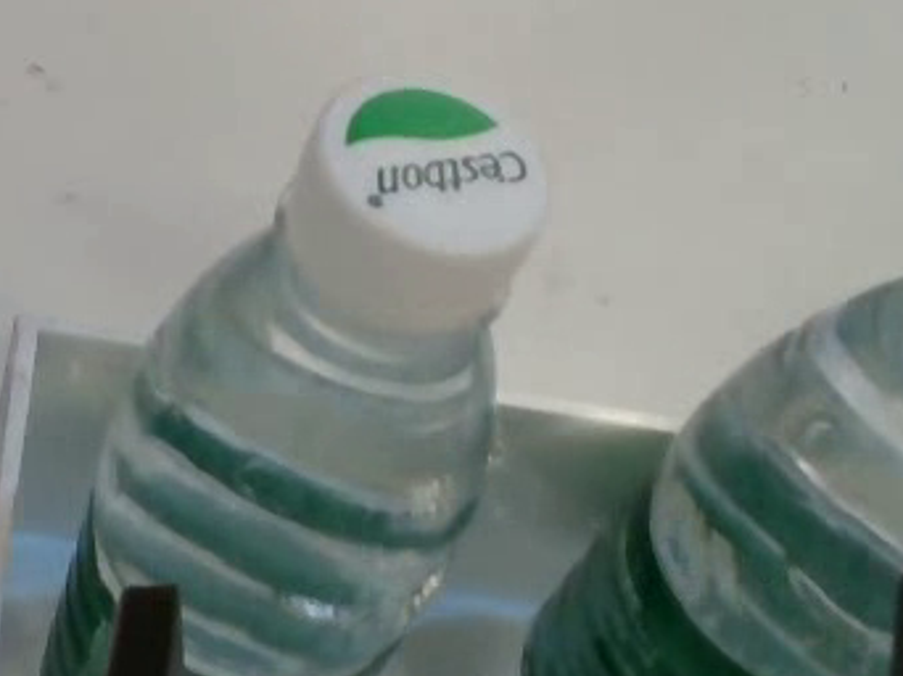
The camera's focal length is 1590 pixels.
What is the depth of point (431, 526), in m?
0.236
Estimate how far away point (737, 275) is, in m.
0.481
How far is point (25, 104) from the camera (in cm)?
45.9
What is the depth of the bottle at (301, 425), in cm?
24.2
